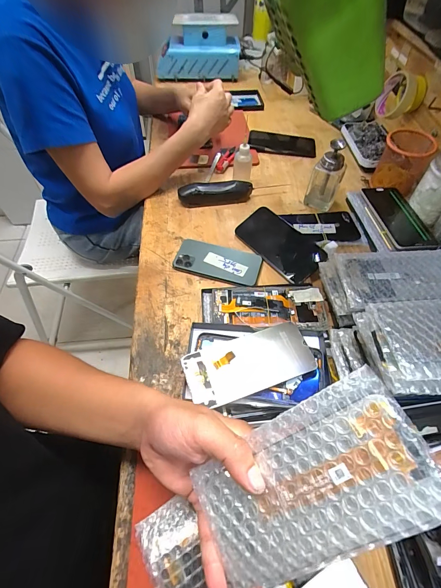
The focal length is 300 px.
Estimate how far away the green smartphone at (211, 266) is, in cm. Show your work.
Edge pixels: (176, 254), (260, 272)
True size across the view ≈ 14.5 cm
Size in pixels = sqrt((260 - 176)^2 + (272 - 254)^2) = 86 px
Depth = focal length * true size / size in pixels = 300 * 14.5 / 86 = 50.6 cm
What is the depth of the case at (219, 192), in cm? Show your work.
Edge pixels: (177, 196), (253, 190)
True size across the view ≈ 15.1 cm
Size in pixels = sqrt((253 - 177)^2 + (196 - 190)^2) = 76 px
Depth = focal length * true size / size in pixels = 300 * 15.1 / 76 = 59.6 cm
